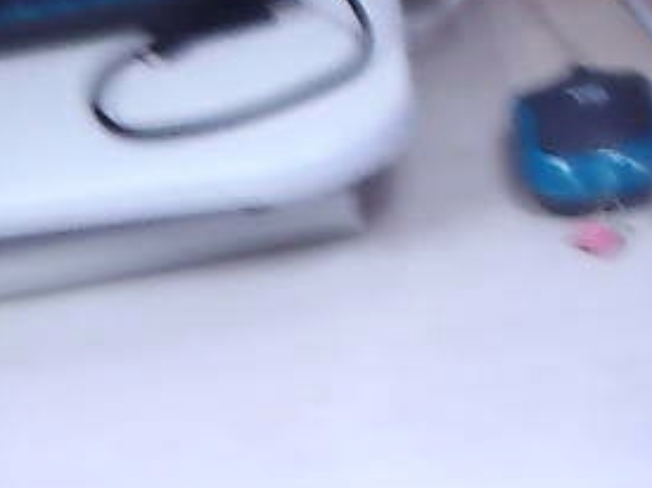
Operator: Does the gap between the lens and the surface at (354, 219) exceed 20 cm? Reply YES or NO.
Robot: YES
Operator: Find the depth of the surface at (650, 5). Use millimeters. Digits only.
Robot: 557
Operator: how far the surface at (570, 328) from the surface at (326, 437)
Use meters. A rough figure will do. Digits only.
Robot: 0.09
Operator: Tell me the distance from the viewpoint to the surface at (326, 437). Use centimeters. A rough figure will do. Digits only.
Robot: 34
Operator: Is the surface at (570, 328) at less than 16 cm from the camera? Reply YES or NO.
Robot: NO
